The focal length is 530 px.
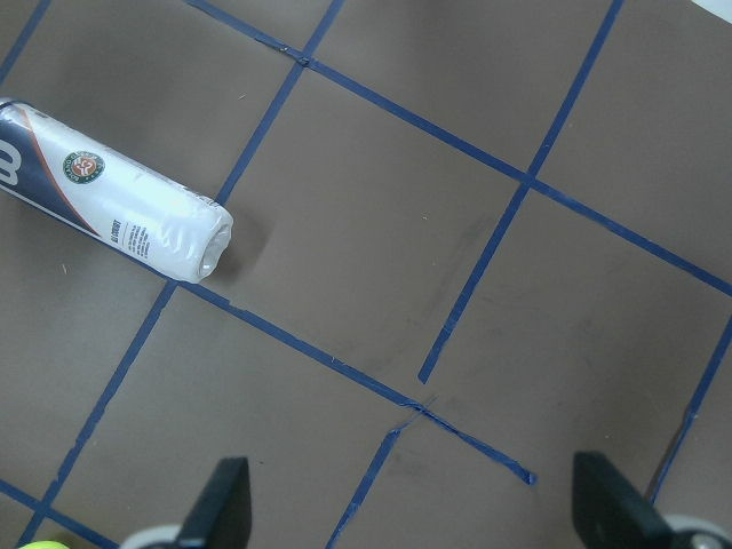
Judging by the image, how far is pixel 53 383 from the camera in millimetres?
481

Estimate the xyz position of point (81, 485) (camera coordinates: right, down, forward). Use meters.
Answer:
(-0.257, 0.188, 0.477)

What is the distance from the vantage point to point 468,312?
498mm

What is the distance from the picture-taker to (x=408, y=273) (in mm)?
498

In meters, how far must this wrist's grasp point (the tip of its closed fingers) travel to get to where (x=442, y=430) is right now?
0.34

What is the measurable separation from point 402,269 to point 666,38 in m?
0.35

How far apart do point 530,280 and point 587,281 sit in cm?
5.5

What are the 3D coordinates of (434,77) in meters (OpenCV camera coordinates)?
(0.064, -0.192, 0.511)

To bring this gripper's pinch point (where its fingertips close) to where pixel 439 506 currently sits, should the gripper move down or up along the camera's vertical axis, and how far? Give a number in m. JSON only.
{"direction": "down", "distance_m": 0.152}

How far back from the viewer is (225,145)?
0.50 m

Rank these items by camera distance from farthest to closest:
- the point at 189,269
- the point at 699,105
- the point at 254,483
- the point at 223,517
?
the point at 699,105
the point at 254,483
the point at 189,269
the point at 223,517

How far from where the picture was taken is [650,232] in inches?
20.00

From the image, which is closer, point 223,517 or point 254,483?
point 223,517

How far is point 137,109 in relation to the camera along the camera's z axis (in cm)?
50.0

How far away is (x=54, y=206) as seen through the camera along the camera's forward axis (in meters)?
0.43

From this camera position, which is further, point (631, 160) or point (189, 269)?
point (631, 160)

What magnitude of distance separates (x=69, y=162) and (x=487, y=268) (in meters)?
0.37

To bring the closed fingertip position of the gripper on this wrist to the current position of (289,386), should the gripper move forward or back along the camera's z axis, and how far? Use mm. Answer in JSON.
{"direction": "forward", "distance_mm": 328}

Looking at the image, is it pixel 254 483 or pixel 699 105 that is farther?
pixel 699 105

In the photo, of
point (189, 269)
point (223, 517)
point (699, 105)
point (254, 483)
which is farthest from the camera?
point (699, 105)

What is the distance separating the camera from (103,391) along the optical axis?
1.583ft

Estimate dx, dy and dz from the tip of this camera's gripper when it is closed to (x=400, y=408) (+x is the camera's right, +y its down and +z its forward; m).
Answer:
(0.019, 0.064, 0.330)

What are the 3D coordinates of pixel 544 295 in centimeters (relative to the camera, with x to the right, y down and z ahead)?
(16.7, 1.8, 50.1)

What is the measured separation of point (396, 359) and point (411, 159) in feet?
0.62

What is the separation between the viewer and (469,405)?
49.3cm

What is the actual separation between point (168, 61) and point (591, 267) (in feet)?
1.47

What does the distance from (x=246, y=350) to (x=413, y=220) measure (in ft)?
0.65
